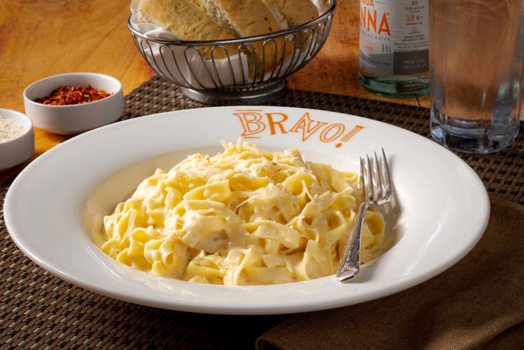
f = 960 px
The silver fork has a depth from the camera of 63.0 cm.
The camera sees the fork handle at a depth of 55.8 cm.
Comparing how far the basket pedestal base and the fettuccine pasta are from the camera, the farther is the basket pedestal base.
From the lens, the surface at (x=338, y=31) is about 101.7 cm away.
